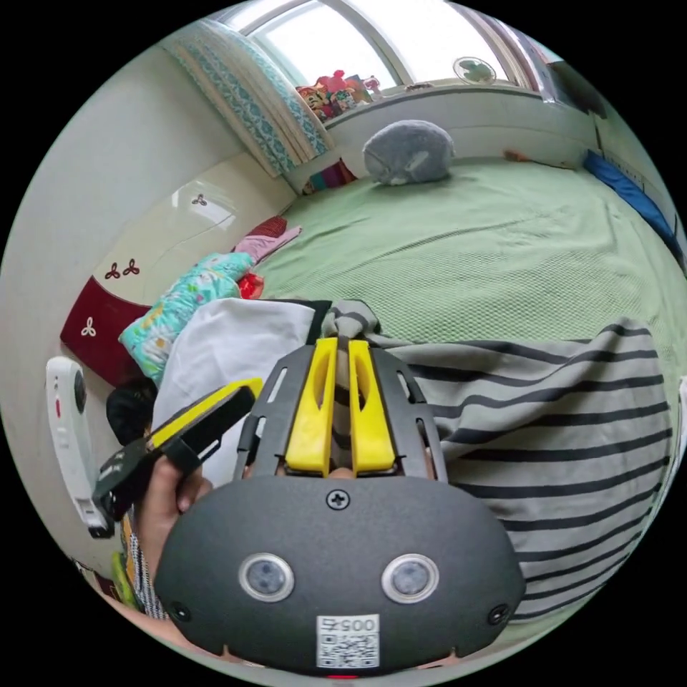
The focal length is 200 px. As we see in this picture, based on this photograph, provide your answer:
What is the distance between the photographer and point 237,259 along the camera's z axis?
0.72m

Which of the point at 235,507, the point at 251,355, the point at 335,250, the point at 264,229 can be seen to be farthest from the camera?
the point at 264,229

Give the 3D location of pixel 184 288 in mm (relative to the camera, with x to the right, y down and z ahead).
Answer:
(-558, -206, 536)

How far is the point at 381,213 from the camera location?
617mm

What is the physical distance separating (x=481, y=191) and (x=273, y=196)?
1284mm

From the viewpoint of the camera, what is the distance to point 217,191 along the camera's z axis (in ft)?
2.71

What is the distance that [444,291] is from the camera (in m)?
0.33

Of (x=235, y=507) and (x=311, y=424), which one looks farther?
(x=311, y=424)

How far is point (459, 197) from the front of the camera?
19.81 inches

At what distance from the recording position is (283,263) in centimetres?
72.6

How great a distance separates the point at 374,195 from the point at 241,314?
851 mm

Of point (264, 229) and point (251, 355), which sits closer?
point (251, 355)

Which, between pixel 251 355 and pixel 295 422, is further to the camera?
pixel 251 355

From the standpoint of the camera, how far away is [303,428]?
0.07 m

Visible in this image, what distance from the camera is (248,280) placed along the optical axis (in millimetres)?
749

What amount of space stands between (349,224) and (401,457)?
2.548 feet

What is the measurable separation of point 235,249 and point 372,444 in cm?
113.2

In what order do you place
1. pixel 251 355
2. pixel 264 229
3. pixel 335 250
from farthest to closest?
pixel 264 229 > pixel 335 250 > pixel 251 355

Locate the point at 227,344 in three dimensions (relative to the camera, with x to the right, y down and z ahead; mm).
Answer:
(-198, -7, 298)

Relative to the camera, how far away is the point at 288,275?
64.5 centimetres

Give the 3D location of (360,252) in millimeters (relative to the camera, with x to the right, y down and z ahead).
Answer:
(37, -263, 513)

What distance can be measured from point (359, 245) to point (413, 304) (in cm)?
30.9

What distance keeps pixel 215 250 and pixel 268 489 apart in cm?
121.2
